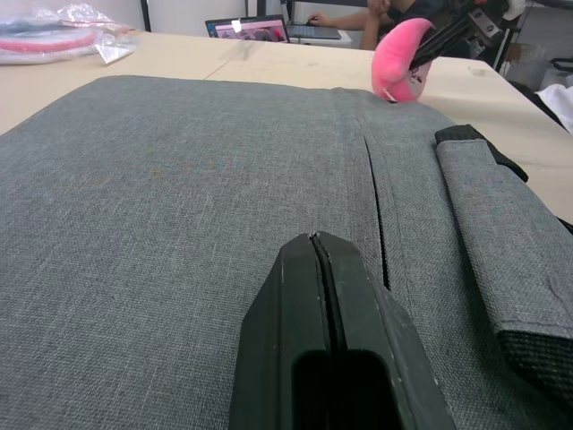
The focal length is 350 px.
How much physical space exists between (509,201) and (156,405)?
129 millimetres

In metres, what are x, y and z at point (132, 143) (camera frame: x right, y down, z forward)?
(-0.076, -0.035, 0.177)

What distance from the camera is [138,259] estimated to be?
109 millimetres

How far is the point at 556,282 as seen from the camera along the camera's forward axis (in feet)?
0.295

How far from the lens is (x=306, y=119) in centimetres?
20.8

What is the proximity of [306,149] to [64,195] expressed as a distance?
108 mm

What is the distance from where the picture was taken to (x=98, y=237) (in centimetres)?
11.7

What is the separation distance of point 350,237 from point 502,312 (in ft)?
0.157

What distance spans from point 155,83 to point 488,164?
9.29 inches

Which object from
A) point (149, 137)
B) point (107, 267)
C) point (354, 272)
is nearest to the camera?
point (354, 272)

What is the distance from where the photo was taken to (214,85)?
27.3 centimetres

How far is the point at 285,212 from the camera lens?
0.131 m

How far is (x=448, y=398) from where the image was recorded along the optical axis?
0.249ft

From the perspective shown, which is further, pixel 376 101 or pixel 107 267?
pixel 376 101

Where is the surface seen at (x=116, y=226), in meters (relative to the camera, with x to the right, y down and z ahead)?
(-0.057, 0.004, 0.122)

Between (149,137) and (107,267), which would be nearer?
(107,267)

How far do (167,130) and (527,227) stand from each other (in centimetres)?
16.9

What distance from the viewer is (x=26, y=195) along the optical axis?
136 millimetres

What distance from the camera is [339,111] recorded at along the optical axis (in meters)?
0.224

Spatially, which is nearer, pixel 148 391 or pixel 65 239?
pixel 148 391

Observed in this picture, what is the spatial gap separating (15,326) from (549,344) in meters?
0.128

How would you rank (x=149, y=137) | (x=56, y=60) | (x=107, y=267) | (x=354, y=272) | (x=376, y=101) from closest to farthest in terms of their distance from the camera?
(x=354, y=272)
(x=107, y=267)
(x=149, y=137)
(x=376, y=101)
(x=56, y=60)

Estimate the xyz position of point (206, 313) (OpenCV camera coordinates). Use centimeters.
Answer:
(-2.1, 2.7, 9.4)
